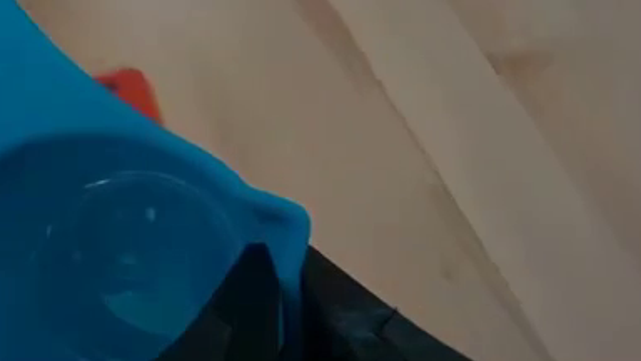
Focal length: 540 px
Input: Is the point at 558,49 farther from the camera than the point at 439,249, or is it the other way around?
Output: It's the point at 558,49.
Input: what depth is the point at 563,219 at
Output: Roughly 212 millimeters.
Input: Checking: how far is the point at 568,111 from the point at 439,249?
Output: Around 79 millimeters.
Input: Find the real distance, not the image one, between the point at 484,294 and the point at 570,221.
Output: Roughly 43 millimeters.
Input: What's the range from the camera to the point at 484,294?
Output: 200 millimeters or so.
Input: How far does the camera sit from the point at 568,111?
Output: Maybe 229 millimeters.
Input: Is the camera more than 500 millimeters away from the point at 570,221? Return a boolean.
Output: False
